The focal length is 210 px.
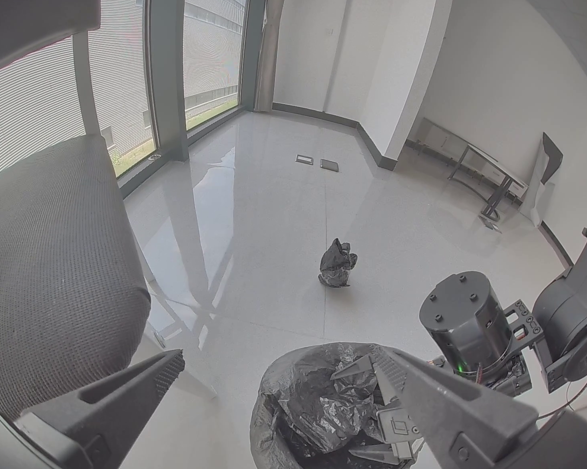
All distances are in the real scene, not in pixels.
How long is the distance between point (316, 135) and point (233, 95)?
977 millimetres

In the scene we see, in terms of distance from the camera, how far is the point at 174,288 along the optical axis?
52.0 cm

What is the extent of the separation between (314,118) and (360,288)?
2.297 meters

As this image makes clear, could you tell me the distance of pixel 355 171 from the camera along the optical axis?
1.360 m

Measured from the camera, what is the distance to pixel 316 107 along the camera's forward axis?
2338 millimetres

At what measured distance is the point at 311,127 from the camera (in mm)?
1981

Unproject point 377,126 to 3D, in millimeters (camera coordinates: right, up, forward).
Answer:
(781, 993, 1744)

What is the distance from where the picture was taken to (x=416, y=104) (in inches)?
47.63

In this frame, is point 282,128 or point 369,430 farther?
point 282,128

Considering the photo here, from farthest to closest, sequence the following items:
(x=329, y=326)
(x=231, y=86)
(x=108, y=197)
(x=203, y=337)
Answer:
(x=231, y=86), (x=329, y=326), (x=203, y=337), (x=108, y=197)

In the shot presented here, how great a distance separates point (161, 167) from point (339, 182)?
3.243ft

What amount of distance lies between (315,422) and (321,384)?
52 millimetres

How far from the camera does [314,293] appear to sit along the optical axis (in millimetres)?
616

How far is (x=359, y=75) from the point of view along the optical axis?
2025 mm

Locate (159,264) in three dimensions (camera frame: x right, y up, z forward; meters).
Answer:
(-0.416, -0.091, 0.561)

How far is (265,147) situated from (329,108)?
4.931 ft

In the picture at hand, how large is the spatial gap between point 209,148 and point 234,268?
3.110 feet

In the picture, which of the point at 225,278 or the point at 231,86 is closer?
the point at 225,278

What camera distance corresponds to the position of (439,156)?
7.792 feet

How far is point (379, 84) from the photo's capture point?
1.799 metres

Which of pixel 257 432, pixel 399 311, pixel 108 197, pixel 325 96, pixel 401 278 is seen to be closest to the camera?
pixel 108 197

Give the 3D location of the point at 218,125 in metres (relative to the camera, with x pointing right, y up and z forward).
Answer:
(-0.600, 0.913, 1.547)

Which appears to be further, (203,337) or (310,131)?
(310,131)
